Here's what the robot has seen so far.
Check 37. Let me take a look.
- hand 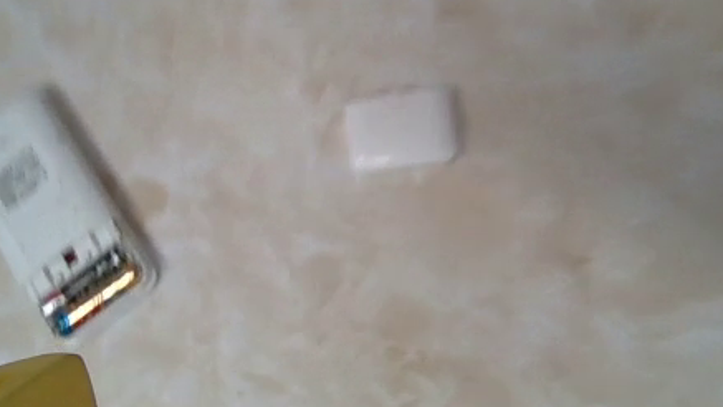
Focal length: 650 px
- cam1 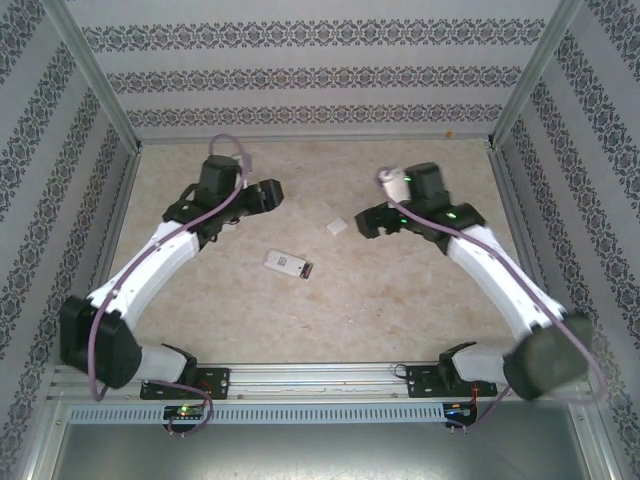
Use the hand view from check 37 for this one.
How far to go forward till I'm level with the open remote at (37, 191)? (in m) Approx. 0.204 meters
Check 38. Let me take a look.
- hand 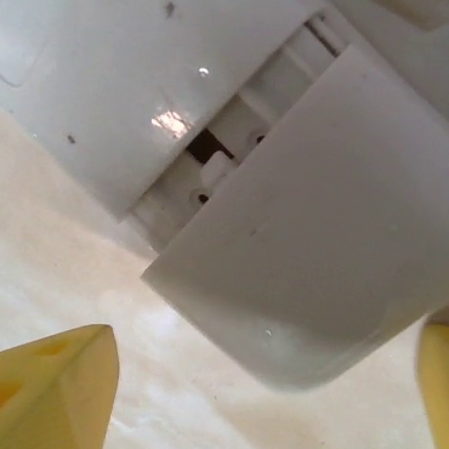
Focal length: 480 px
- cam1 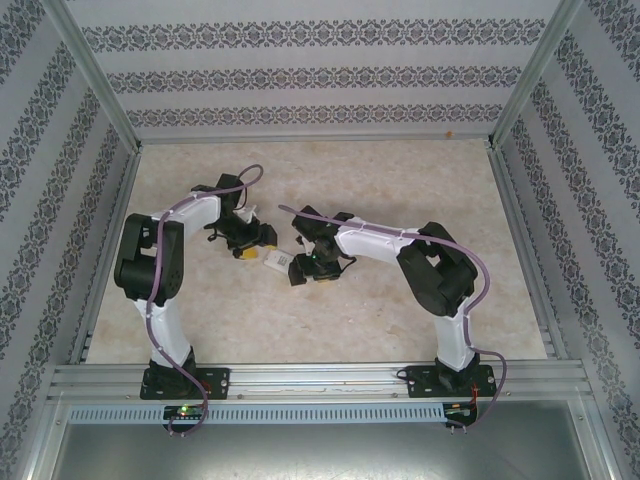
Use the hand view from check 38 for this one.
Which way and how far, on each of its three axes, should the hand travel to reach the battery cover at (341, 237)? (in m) 0.010 meters to the right, 0.033 meters up and 0.010 meters back
